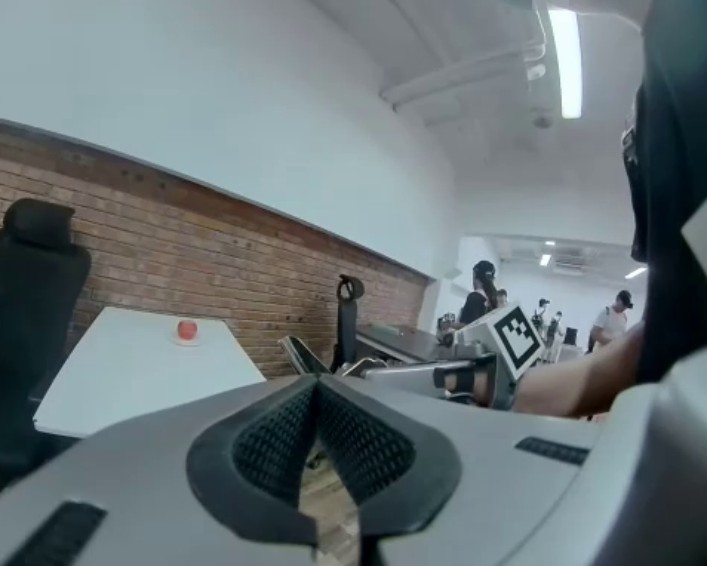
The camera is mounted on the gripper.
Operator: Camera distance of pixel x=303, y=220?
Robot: 1282 mm
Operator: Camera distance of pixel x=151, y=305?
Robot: 840 mm
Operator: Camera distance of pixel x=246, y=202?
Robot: 1044 mm
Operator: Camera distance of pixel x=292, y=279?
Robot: 1464 mm
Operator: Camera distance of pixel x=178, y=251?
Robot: 904 mm
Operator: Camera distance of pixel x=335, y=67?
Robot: 1237 mm
